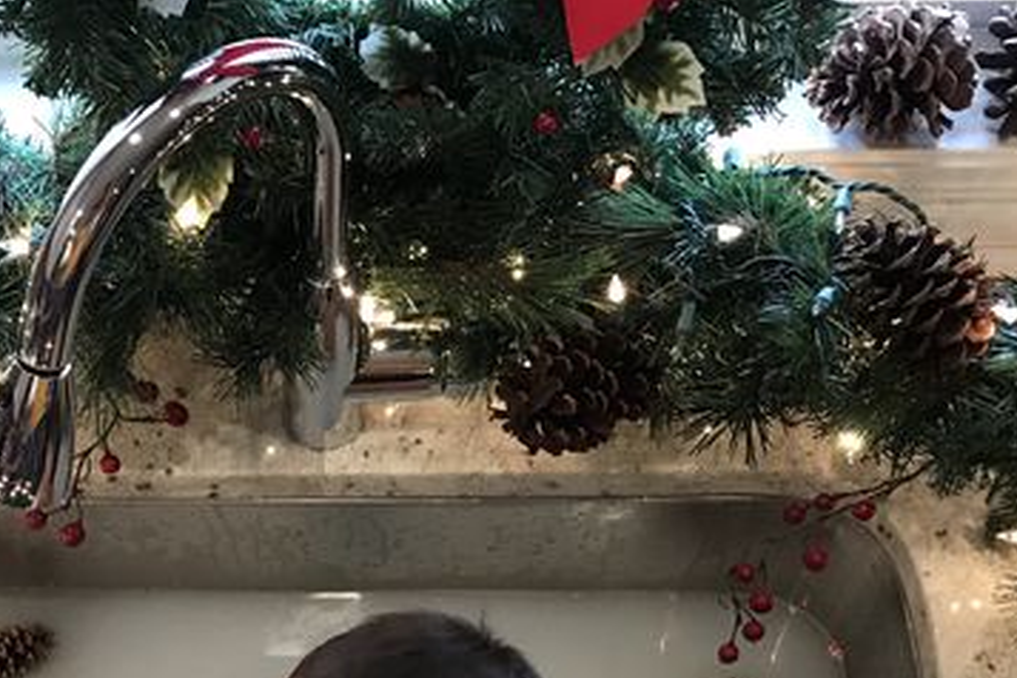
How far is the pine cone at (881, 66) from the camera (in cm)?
119.6
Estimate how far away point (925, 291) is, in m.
1.023
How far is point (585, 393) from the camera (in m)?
1.078
